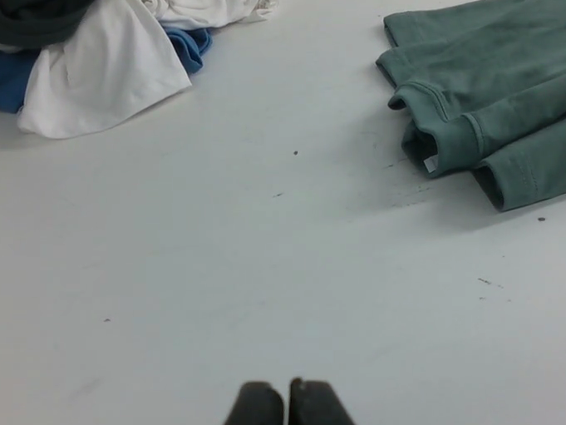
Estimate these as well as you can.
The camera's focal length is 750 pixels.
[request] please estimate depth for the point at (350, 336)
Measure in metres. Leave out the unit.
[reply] 0.411
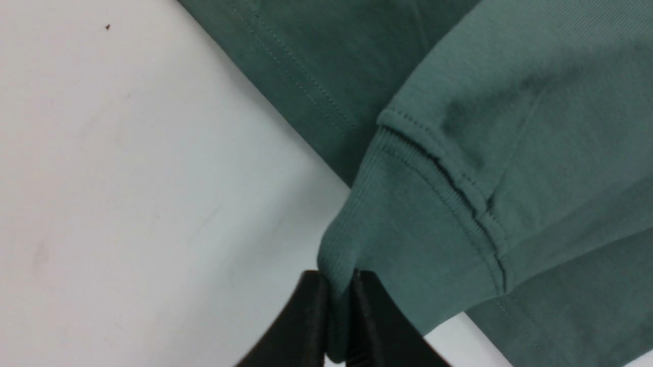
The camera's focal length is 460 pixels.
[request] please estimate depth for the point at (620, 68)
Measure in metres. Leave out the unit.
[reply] 0.170
